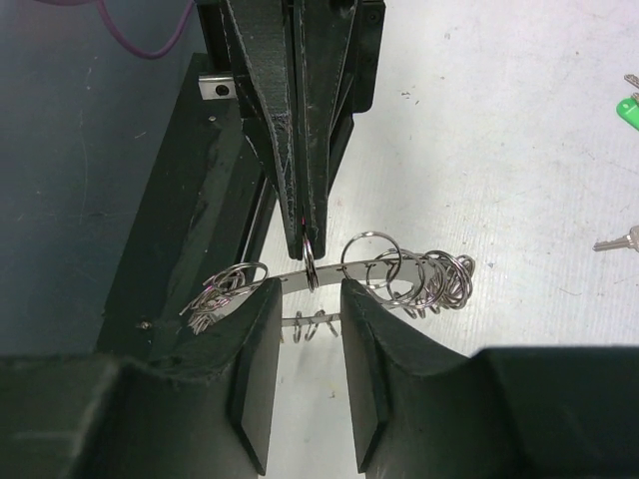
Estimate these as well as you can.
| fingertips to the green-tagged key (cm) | 40.1 |
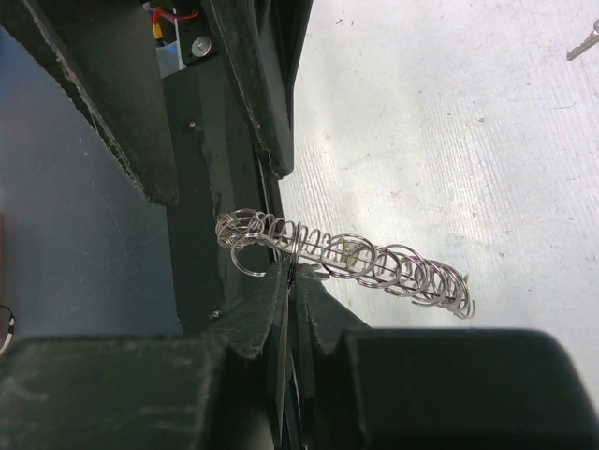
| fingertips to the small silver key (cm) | 36.7 |
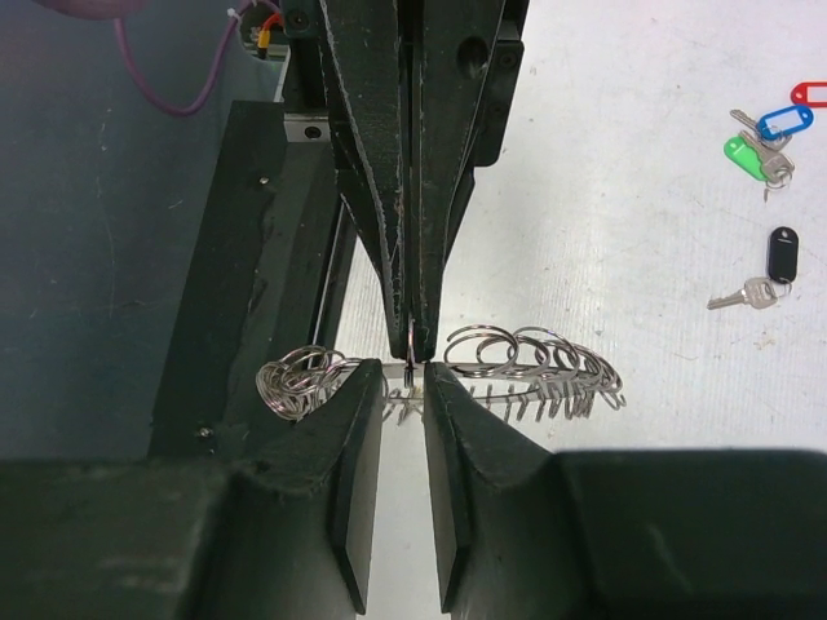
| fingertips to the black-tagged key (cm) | 40.7 |
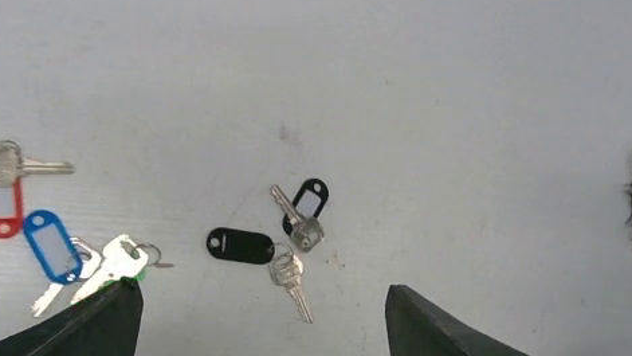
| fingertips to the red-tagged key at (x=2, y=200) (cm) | 23.1 |
